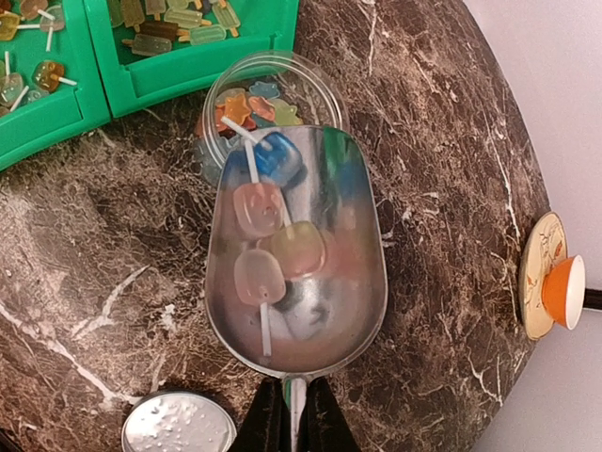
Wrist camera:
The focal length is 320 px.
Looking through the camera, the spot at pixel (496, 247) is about 13.8 in away.
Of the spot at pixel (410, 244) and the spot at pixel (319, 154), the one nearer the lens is the spot at pixel (319, 154).
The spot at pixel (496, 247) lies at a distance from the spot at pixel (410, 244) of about 6.4 in.
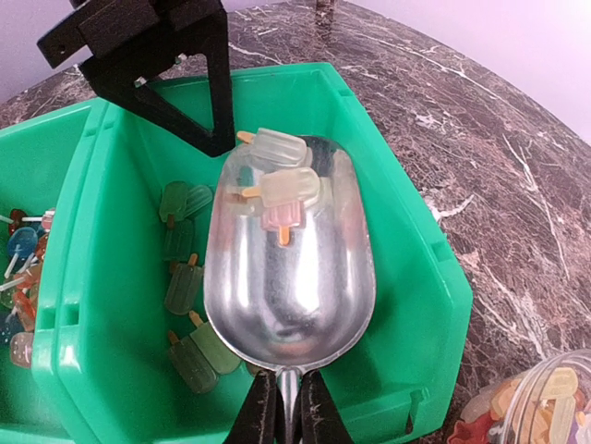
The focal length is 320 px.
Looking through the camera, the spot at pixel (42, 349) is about 2.6 in away.
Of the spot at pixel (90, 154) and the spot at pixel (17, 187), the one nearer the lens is the spot at pixel (90, 154).
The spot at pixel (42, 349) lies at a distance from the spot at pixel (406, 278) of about 4.6 in.
